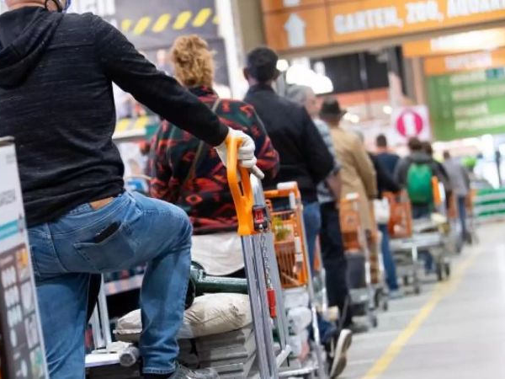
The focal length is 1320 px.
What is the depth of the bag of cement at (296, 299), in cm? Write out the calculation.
Endpoints: (283, 298), (309, 298)
Physical size ≈ 13.9 cm
Apparent size = 309 - 283 = 26 px
Distance from the camera = focal length · physical size / apparent size = 1320 · 13.9 / 26 = 705.7 cm
